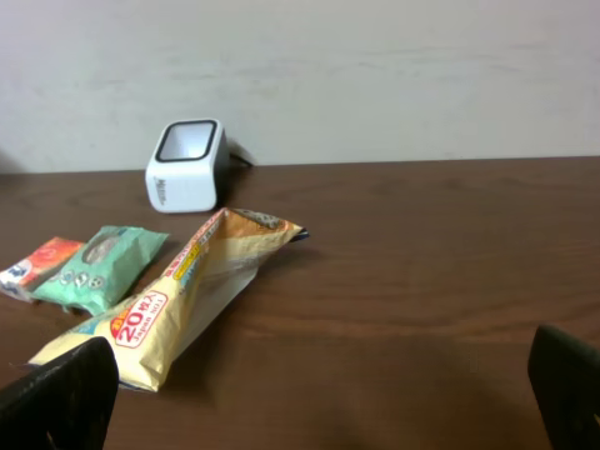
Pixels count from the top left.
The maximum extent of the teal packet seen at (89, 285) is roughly 10.1 cm.
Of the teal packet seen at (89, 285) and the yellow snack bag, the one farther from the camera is the teal packet.
